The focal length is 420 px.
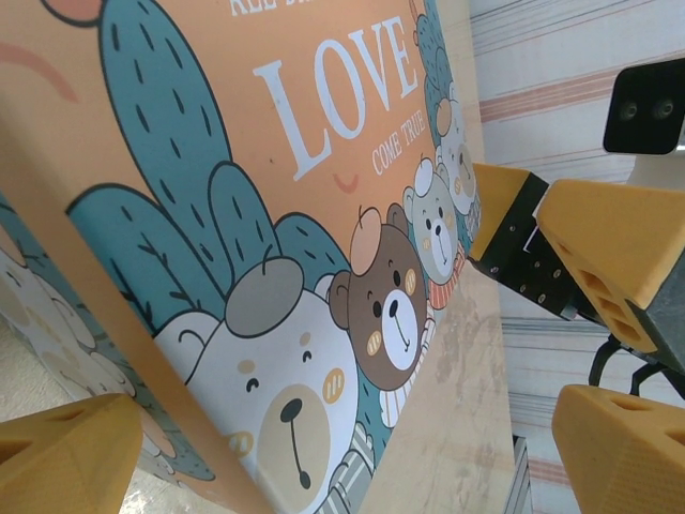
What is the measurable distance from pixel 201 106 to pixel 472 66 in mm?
480

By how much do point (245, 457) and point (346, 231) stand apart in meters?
0.055

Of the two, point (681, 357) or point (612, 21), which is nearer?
point (681, 357)

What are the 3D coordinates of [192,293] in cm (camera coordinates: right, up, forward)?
(-2.3, -0.6, 6.7)

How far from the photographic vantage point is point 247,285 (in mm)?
77

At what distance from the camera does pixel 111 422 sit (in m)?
0.085

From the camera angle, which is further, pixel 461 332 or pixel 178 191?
pixel 461 332

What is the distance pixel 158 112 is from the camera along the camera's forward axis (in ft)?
0.208

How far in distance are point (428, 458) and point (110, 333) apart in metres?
0.310

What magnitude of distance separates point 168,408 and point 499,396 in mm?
506

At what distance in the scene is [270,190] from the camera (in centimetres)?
8.3

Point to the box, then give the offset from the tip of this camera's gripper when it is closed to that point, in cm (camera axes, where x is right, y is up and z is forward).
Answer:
[269,214], offset (-1.4, 4.2, -1.1)

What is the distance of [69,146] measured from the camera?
0.052m

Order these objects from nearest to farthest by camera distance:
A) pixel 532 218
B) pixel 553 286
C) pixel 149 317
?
pixel 149 317
pixel 553 286
pixel 532 218

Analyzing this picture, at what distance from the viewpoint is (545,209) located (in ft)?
0.417

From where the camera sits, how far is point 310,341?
91mm

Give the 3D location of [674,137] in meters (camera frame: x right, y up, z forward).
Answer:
(0.149, 0.051, 0.182)

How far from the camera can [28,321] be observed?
9.2 cm
